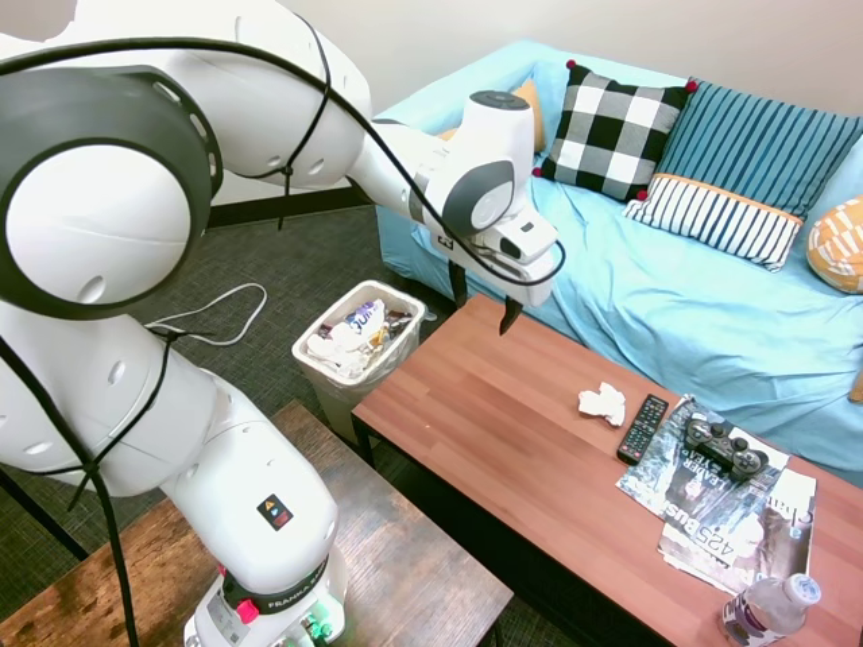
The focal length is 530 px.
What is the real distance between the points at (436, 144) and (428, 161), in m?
0.03
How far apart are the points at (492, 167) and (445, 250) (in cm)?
23.7
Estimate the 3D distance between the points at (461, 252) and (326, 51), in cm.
43.0
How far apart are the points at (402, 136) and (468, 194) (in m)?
0.11
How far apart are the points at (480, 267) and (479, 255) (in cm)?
2.0
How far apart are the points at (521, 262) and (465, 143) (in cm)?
17.4
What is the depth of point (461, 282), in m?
0.82
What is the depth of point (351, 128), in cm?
36.6
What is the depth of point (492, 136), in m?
0.57
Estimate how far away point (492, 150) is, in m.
0.57
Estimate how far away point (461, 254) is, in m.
0.77
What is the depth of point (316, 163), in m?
0.37
